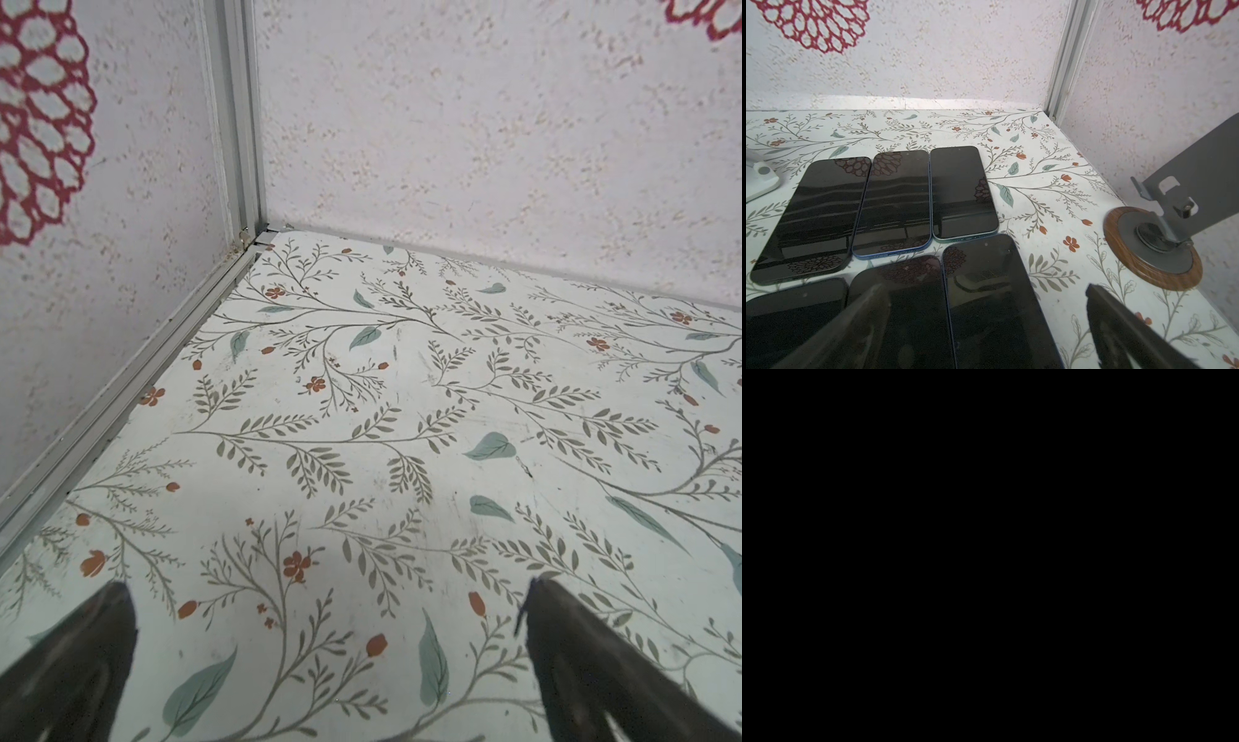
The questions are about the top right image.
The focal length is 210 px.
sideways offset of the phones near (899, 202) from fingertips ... left 10 cm
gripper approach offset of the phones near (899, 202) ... 13 cm
